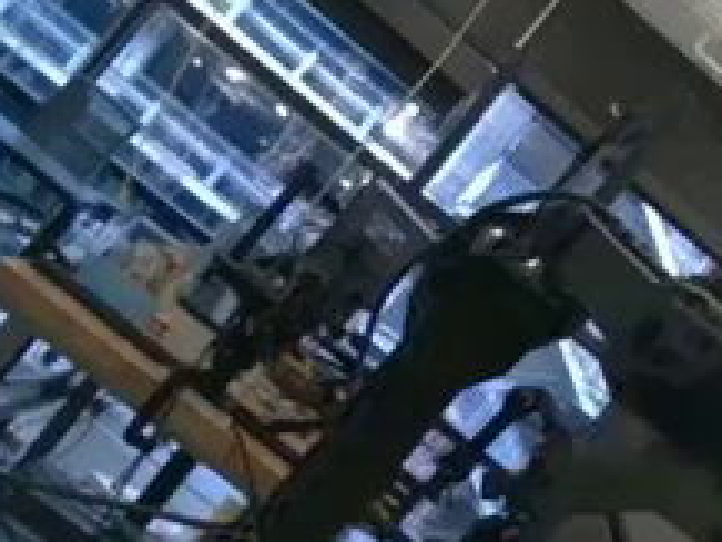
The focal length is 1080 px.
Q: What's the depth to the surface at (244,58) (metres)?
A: 4.42
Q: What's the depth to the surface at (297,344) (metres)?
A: 2.22
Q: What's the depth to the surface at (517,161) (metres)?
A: 4.45
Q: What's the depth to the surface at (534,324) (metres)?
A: 0.64
